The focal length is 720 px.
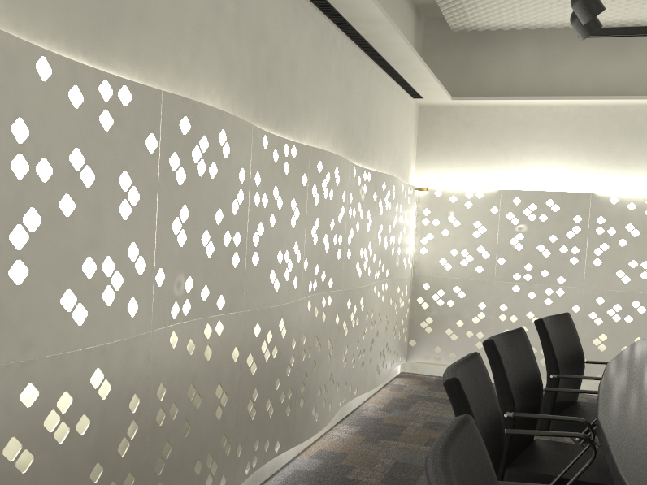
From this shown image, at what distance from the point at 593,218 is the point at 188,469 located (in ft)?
12.1

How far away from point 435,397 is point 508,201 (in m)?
1.48

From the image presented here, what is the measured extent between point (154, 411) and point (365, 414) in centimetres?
234

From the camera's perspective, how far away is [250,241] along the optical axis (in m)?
2.54

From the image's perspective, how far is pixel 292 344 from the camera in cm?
318

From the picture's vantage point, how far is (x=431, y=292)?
17.3 ft

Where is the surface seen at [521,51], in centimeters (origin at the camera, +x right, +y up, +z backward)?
(142, 137, -524)

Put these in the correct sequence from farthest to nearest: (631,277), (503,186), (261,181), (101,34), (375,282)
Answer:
(503,186)
(631,277)
(375,282)
(261,181)
(101,34)

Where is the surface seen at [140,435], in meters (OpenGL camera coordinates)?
(-0.50, -0.52, -1.93)

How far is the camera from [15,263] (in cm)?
153

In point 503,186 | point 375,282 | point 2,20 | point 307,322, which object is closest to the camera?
point 2,20

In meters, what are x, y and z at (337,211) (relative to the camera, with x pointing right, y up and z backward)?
(0.07, 0.15, -3.48)

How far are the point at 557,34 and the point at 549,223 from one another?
1.34m

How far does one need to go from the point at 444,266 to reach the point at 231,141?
3.20 metres

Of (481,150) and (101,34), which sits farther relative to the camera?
(481,150)

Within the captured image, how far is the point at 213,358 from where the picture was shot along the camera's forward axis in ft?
7.69

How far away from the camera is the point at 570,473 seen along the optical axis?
2130mm

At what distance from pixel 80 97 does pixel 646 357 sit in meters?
2.17

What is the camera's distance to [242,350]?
8.31ft

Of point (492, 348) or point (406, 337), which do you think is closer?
point (492, 348)

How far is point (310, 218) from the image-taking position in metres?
3.12

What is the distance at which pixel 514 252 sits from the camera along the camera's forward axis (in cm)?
512

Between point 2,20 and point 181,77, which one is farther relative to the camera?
point 181,77
